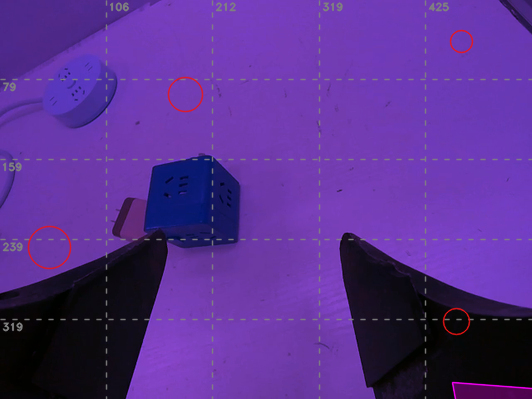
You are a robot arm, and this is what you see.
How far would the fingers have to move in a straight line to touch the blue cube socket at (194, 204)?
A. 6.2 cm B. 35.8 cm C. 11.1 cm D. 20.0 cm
C.
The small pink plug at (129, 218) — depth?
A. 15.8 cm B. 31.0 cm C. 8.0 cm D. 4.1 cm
B.
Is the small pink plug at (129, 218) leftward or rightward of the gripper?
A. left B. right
A.
